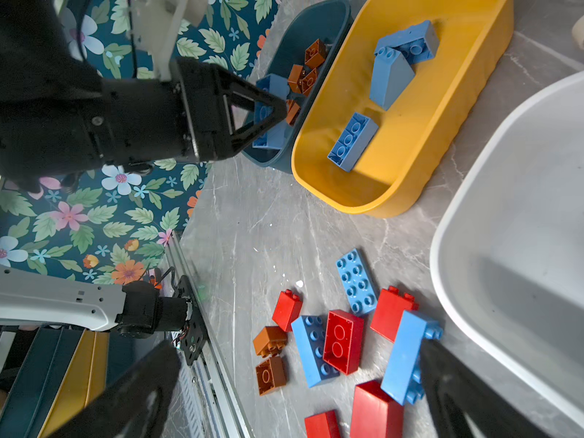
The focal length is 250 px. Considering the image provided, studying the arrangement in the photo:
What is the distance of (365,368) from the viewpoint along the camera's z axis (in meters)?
0.250

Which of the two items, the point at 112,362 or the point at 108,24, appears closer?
the point at 108,24

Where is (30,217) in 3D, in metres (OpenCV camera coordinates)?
(-0.678, -0.004, 0.633)

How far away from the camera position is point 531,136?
167 millimetres

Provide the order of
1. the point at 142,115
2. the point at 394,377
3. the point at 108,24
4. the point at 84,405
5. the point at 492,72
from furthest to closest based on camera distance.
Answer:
the point at 84,405
the point at 108,24
the point at 492,72
the point at 394,377
the point at 142,115

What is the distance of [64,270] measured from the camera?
72.1 centimetres

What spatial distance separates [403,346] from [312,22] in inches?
17.58

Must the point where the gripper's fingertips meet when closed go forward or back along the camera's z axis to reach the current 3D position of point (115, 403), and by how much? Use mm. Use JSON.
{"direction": "back", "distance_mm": 27}

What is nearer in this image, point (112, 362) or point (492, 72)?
point (492, 72)

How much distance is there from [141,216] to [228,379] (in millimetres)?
573

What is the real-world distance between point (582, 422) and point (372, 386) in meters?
0.139

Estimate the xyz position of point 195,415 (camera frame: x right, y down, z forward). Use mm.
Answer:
(-172, 325, 441)

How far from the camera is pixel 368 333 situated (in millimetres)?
257

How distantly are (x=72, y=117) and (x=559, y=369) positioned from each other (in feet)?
1.103

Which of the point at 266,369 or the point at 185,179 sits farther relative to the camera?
the point at 185,179

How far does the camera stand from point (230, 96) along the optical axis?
21.9 cm

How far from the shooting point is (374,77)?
298 millimetres

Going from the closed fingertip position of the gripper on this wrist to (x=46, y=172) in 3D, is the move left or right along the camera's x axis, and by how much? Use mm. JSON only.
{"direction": "left", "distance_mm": 152}

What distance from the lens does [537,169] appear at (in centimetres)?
18.6

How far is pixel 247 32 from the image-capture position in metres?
0.697

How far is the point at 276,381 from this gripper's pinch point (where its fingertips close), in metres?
0.250

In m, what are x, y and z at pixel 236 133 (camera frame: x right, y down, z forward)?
(-0.053, -0.077, 0.234)

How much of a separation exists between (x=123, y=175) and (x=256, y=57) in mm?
507

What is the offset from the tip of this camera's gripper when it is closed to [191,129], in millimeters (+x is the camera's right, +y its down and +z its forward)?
(-75, -111, 84)

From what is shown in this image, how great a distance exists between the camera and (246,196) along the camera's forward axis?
514mm

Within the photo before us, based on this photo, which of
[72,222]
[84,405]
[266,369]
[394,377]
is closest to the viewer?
[394,377]

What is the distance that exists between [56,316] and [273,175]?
39.3 cm
